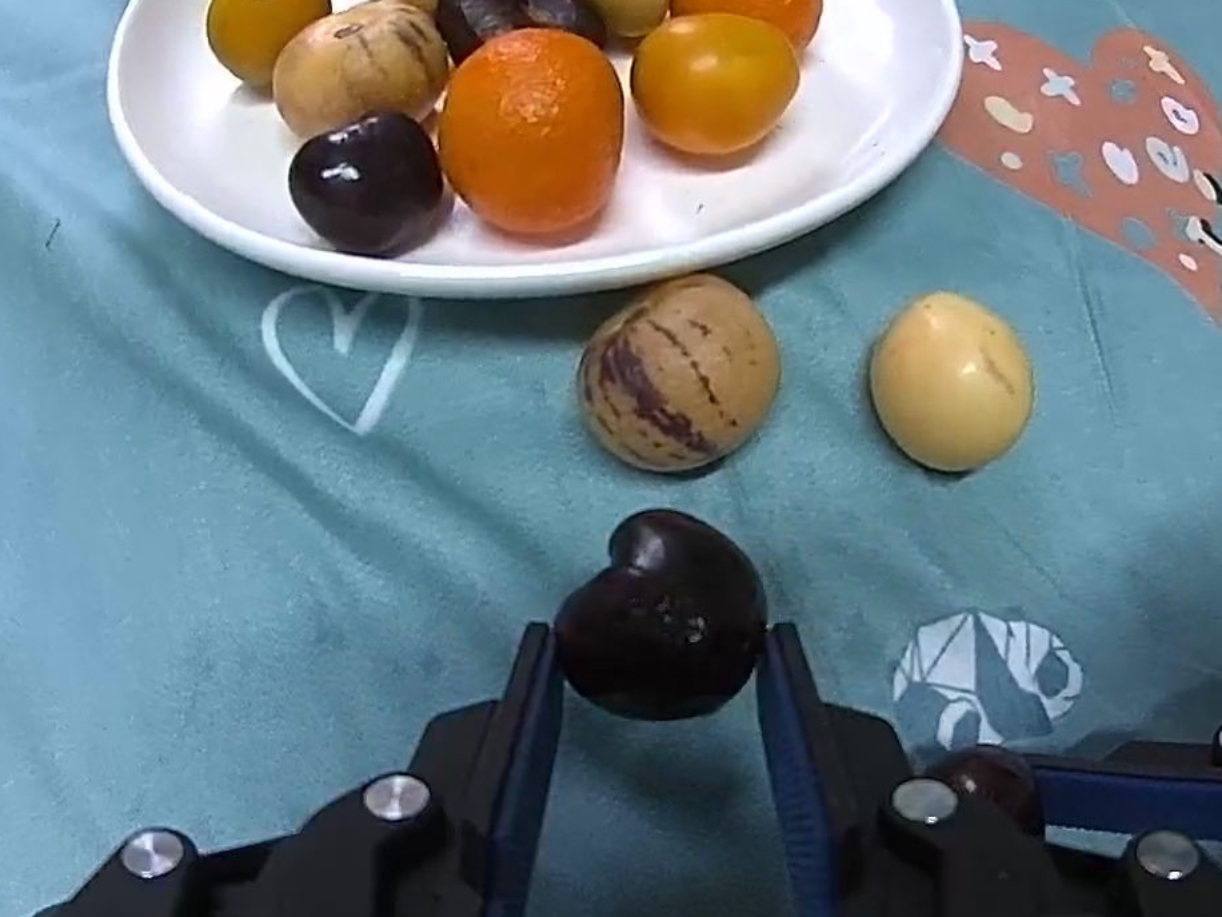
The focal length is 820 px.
Scanning the image like a line of English text, which would you come to first, the striped tan fruit at (682, 375) or the pale yellow fruit at (949, 363)?
the striped tan fruit

To slide the striped tan fruit at (682, 375) toward the pale yellow fruit at (949, 363), which way do I push it, left or right, from the camera's view?
right

Suppose the left side of the image were blacked out. Would the part of the white plate at (207, 146) be hidden?
yes

